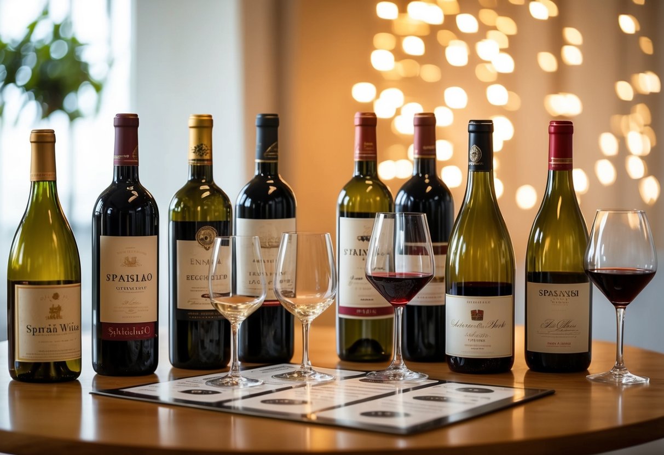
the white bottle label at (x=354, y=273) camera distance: 1.54 metres
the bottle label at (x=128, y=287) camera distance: 1.42 metres
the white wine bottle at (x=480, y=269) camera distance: 1.53 metres
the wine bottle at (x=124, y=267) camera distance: 1.42 metres
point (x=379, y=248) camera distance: 1.40 metres
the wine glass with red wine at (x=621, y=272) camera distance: 1.39 metres
